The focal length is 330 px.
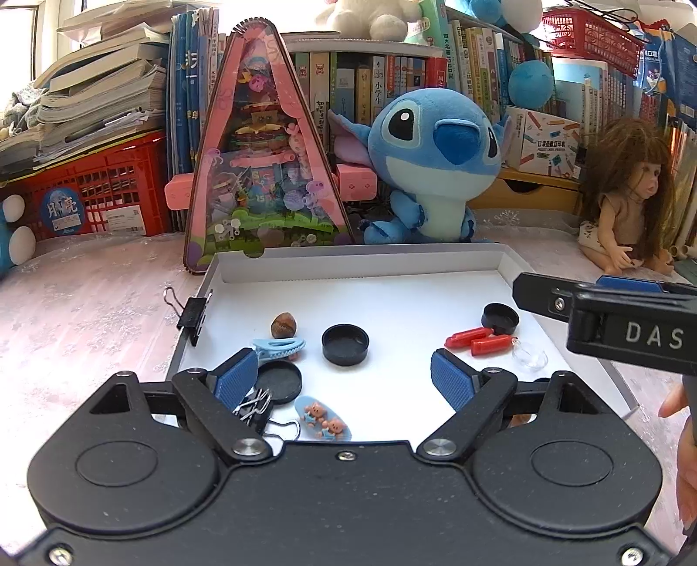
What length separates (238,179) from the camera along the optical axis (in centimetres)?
29.3

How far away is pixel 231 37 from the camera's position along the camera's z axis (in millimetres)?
200

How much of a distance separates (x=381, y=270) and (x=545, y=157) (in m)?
0.33

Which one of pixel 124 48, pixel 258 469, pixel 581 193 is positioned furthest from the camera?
pixel 581 193

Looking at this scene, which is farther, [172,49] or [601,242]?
[601,242]

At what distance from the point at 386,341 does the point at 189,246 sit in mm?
215

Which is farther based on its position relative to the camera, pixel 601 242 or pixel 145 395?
pixel 601 242

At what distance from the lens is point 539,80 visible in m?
0.34

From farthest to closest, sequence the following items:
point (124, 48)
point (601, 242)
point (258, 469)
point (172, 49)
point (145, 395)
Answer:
point (601, 242)
point (172, 49)
point (124, 48)
point (145, 395)
point (258, 469)

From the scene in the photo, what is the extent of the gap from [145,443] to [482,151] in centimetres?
32.9

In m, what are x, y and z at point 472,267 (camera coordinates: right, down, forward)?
(0.133, -0.007, 0.325)

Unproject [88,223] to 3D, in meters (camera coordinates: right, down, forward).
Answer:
(-0.371, -0.074, 0.354)

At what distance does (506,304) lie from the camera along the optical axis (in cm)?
26.6

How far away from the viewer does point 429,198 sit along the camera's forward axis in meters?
0.31

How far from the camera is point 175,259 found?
1.082ft

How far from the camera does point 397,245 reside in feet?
1.01

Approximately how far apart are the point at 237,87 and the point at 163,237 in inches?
8.79

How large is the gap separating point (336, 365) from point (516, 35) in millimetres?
538

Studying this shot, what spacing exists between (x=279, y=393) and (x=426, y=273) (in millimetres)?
192

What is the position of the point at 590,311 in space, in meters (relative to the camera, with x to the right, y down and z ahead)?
(0.080, 0.012, 0.084)

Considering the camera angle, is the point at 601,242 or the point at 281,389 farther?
the point at 601,242

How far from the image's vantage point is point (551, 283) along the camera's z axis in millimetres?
118

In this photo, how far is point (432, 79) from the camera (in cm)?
34.8
